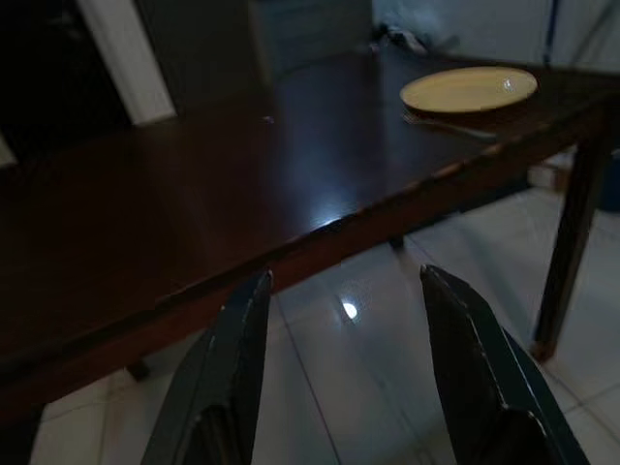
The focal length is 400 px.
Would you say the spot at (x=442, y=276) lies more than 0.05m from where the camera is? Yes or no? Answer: yes
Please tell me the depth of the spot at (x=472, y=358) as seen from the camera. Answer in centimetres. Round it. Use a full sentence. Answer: The z-distance from the camera to the spot at (x=472, y=358) is 8cm.
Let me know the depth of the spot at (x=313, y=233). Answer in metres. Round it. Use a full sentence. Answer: From where the picture was taken, the spot at (x=313, y=233) is about 0.39m away.
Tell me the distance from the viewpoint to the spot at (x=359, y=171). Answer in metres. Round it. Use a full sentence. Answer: Seen from the camera, the spot at (x=359, y=171) lies at a depth of 0.47m.
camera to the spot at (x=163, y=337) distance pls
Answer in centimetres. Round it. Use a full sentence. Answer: The distance from the camera to the spot at (x=163, y=337) is 35cm.
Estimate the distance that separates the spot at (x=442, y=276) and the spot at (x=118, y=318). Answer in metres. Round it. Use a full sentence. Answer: The actual distance between the spot at (x=442, y=276) and the spot at (x=118, y=318) is close to 0.31m.
